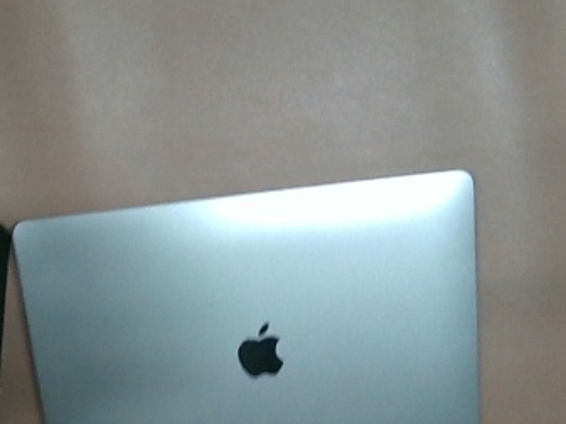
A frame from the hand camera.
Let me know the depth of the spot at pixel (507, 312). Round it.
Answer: 47 cm
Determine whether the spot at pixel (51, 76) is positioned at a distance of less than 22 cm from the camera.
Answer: no
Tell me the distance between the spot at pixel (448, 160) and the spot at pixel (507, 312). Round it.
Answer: 11 cm
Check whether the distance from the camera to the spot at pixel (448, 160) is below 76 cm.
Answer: yes
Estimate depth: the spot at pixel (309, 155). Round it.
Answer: 44 cm
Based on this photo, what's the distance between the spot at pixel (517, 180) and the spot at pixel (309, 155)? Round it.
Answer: 14 cm
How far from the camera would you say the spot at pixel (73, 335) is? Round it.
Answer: 42 cm
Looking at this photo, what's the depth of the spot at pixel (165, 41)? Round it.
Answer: 42 cm
